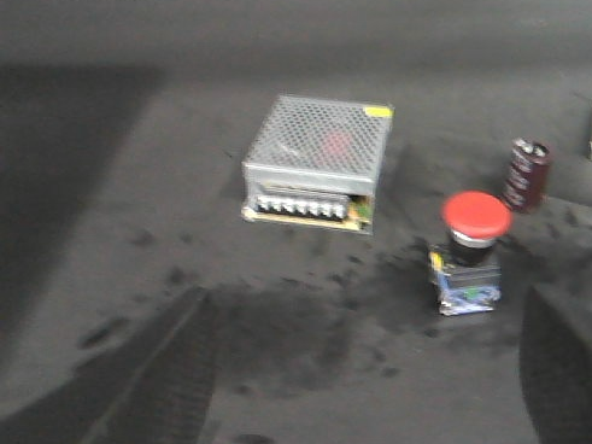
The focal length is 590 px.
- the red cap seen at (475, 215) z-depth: 35.0 cm
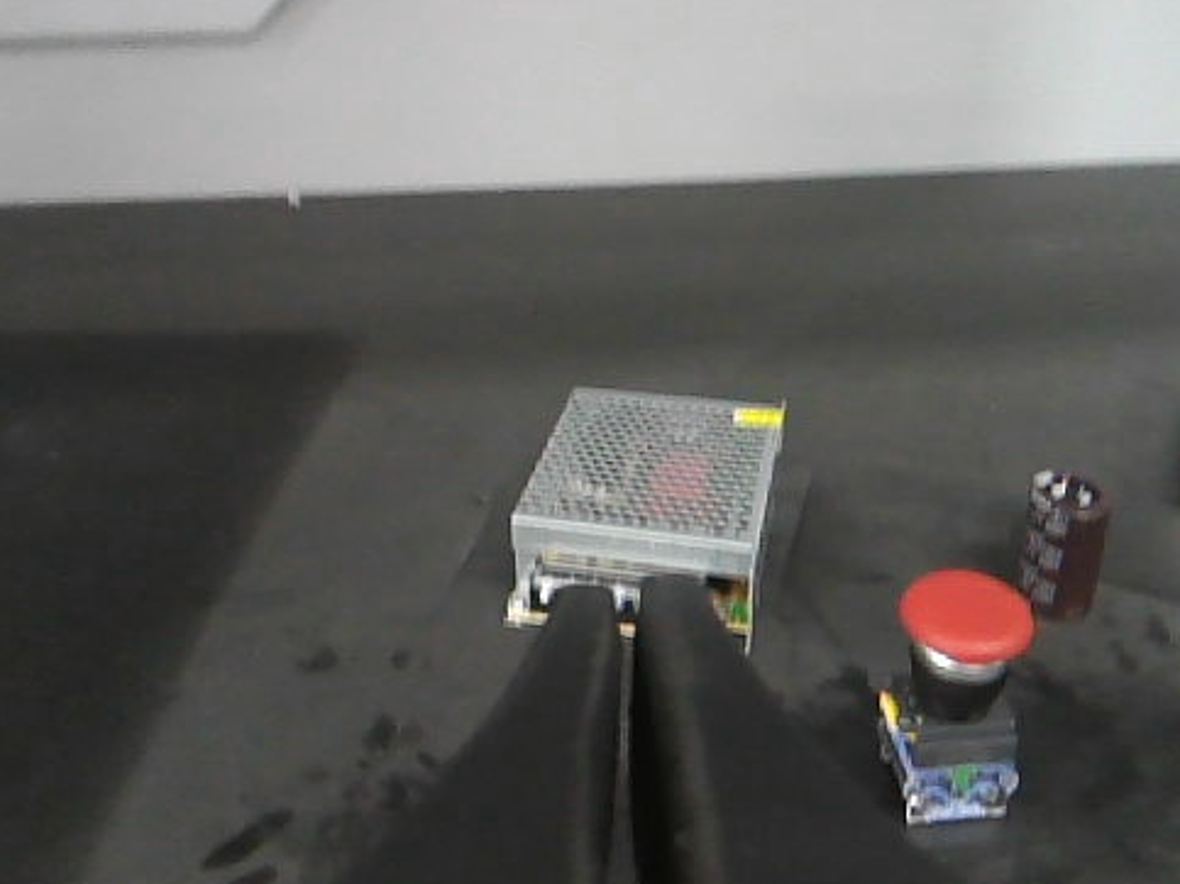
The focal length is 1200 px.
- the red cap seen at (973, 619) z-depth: 36.4 cm
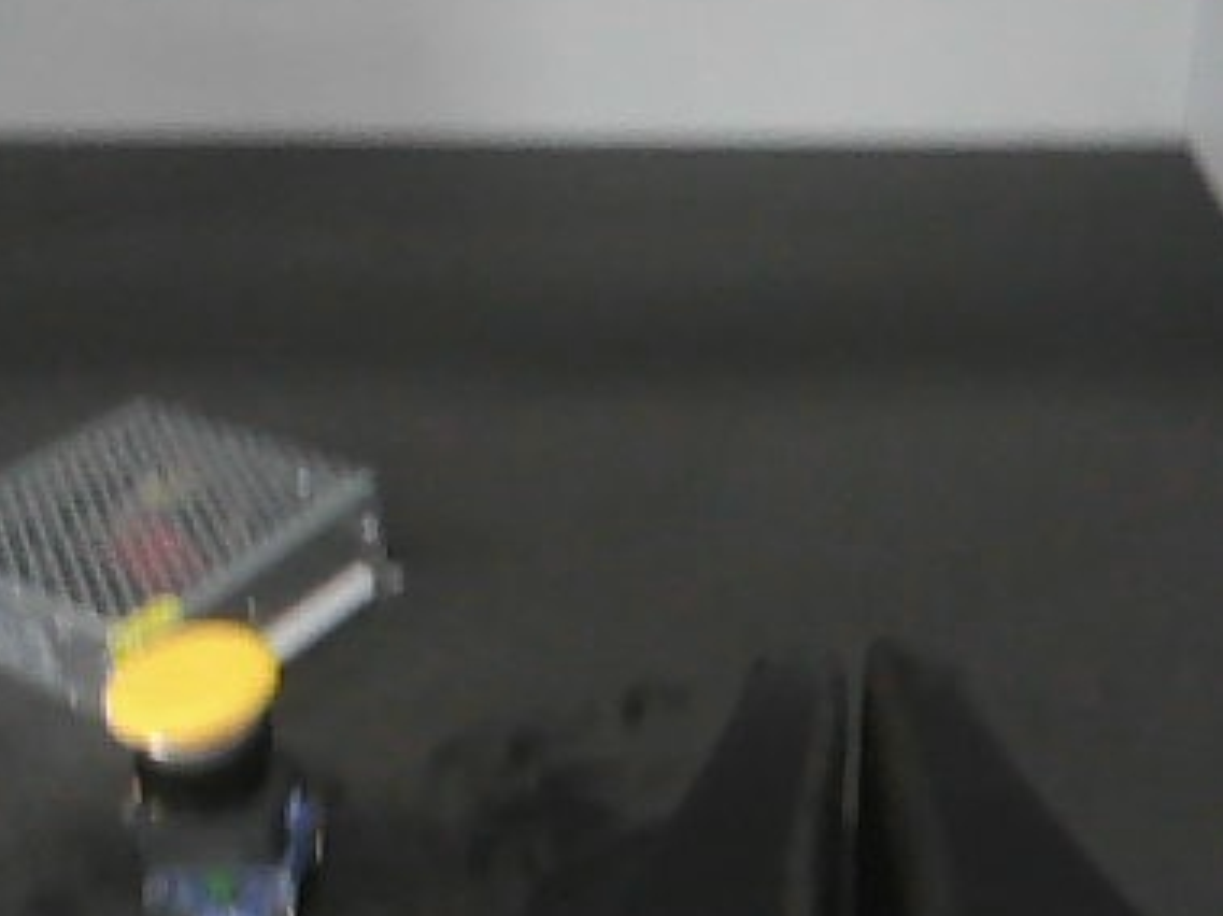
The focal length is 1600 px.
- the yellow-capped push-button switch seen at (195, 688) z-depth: 37.9 cm
